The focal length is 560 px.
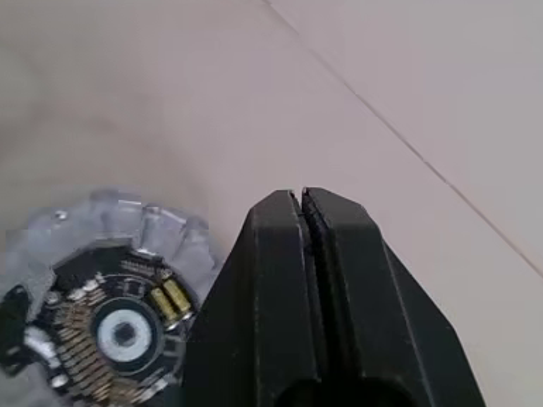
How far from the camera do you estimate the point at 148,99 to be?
0.25 meters

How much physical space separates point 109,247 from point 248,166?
0.08 meters

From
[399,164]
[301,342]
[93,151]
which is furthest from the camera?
[399,164]

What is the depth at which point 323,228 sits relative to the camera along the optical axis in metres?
0.08

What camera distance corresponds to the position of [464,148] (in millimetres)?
285

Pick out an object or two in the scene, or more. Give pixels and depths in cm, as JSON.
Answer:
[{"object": "lid", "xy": [93, 338], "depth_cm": 17.0}]

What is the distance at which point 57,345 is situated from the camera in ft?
0.54

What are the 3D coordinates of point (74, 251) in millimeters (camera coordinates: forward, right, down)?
(180, -65, 16)

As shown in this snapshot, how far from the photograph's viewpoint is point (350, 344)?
6.3cm

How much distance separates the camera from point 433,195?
0.26 meters

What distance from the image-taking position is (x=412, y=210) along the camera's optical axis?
25.3cm

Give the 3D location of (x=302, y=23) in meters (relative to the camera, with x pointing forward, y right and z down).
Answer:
(0.316, 0.018, -0.105)

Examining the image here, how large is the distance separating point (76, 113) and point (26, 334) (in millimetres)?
108

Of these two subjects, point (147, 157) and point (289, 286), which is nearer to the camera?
point (289, 286)

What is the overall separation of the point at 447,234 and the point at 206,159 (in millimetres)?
111

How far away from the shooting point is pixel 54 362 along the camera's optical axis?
6.41 inches

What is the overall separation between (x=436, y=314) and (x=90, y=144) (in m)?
0.19

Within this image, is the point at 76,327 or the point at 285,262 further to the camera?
the point at 76,327
